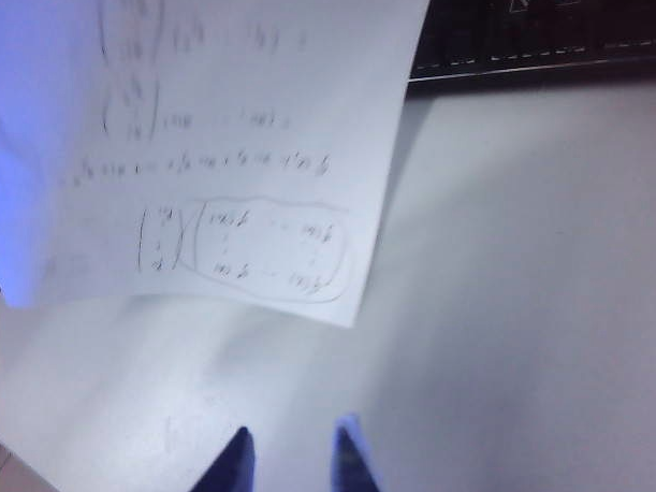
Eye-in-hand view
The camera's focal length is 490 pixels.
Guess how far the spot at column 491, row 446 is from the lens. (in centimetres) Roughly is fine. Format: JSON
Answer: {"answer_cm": 24}
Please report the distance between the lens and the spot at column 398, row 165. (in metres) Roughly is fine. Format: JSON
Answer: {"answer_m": 0.33}
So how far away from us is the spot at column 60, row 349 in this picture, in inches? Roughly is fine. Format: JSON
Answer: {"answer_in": 15}
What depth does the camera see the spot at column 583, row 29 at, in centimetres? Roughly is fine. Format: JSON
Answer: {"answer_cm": 28}
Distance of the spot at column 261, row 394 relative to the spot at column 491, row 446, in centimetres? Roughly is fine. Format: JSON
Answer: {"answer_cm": 13}
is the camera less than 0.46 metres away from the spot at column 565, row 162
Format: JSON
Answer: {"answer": true}
